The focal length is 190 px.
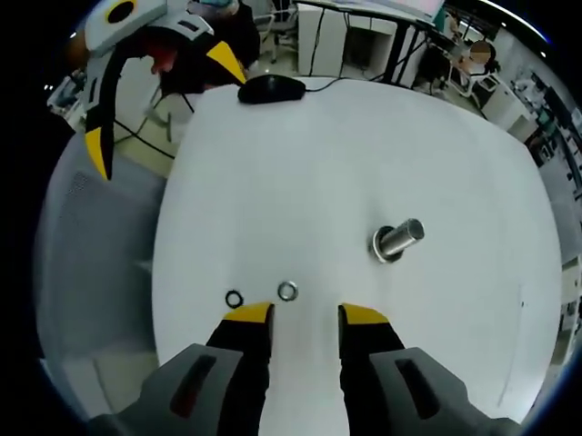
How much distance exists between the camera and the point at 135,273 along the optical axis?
0.549ft

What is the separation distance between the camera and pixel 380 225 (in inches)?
7.52

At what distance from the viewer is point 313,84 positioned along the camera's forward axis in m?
0.28

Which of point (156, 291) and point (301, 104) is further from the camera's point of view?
point (301, 104)

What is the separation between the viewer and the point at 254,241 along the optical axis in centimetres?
18.7

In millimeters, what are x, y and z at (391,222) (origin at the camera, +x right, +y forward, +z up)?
(101, 192, 0)

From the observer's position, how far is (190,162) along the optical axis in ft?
0.74

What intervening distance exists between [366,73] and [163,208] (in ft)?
7.07

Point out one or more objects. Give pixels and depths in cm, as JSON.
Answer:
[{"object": "silver washer", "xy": [288, 292], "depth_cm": 17.0}, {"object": "dark washer", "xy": [234, 299], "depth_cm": 16.7}]

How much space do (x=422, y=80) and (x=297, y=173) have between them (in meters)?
2.19

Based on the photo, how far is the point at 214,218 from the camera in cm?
19.6

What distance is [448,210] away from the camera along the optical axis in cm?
19.7

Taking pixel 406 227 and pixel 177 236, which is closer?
pixel 406 227

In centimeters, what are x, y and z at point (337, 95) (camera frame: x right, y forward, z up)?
(6.6, 26.9, 21.2)

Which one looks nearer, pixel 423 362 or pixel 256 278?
pixel 423 362

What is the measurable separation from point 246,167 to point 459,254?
28.6cm

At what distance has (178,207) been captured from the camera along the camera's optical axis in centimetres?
20.2

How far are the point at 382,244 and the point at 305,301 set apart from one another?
87mm
